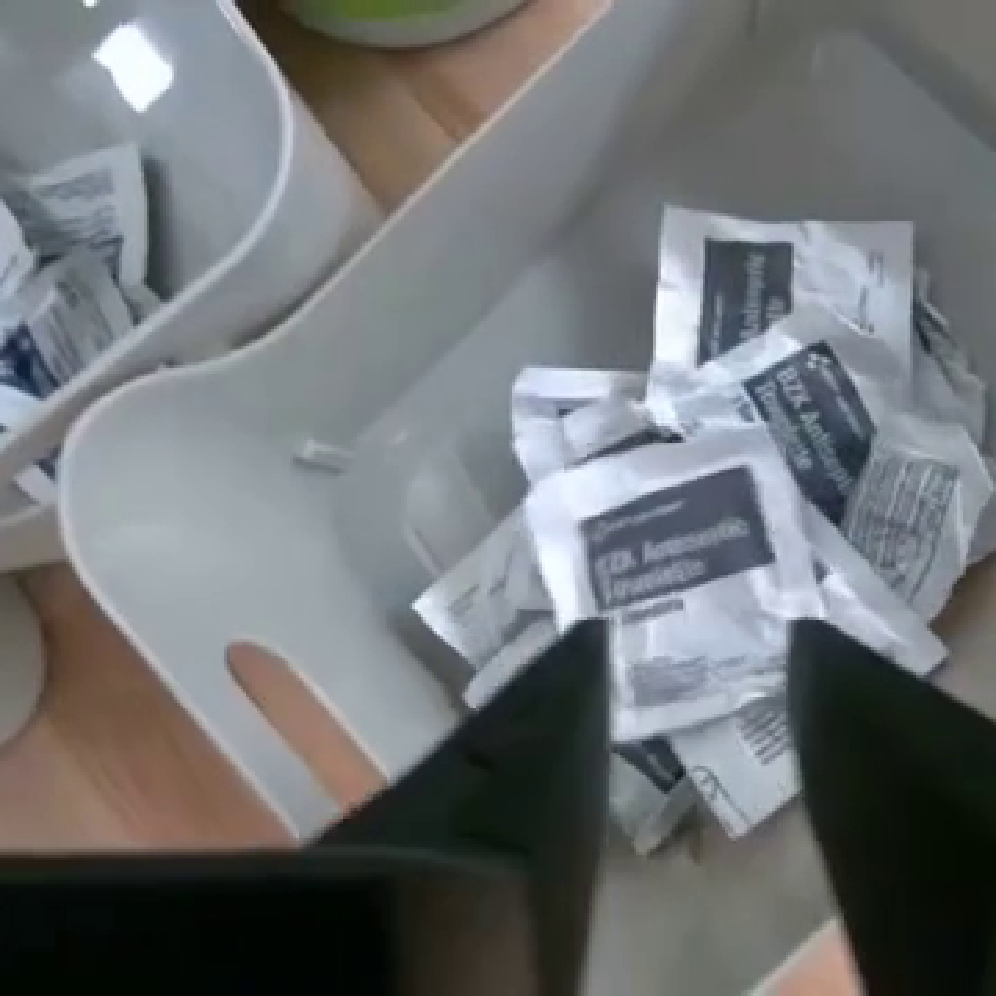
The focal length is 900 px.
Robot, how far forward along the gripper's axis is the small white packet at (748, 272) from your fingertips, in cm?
Around 10.2 centimeters.
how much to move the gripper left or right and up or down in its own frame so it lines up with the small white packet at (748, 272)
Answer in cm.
Right by 1.6 centimeters, up by 3.3 centimeters.
